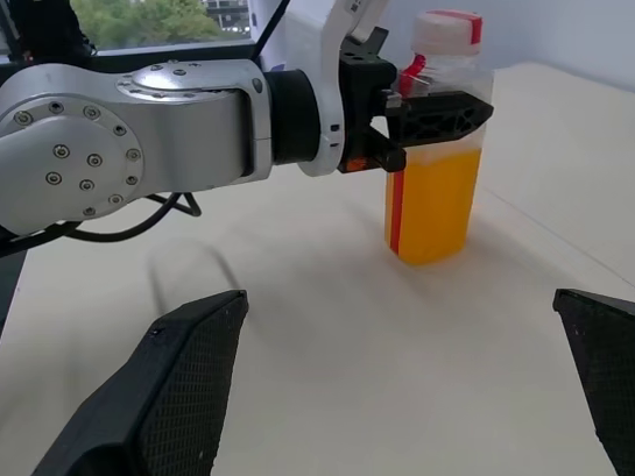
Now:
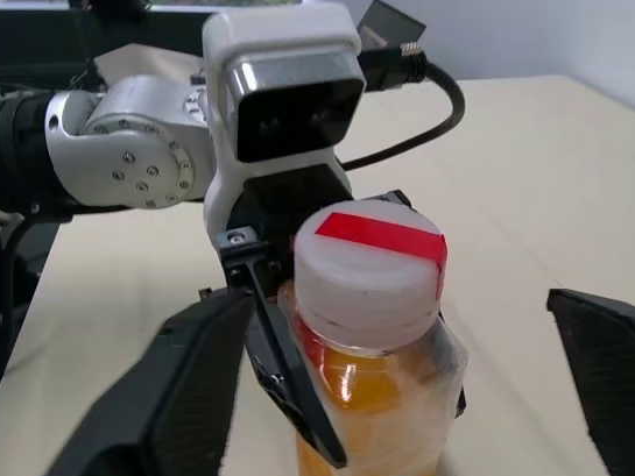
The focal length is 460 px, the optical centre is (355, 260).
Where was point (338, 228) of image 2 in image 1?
moved
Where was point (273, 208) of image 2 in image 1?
moved
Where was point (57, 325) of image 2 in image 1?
[26, 400]
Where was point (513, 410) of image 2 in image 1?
hidden
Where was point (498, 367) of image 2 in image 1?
hidden
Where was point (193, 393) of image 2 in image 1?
on the gripper
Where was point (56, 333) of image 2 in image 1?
[25, 411]
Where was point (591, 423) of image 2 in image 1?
on the gripper
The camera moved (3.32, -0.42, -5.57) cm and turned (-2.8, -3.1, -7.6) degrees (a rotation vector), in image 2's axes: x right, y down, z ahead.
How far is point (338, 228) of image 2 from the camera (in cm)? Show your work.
In image 1: it moved, so can't triangulate
Estimated depth: about 12.2 cm
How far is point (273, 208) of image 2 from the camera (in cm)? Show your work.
In image 1: it moved, so can't triangulate
Estimated depth: about 17.1 cm
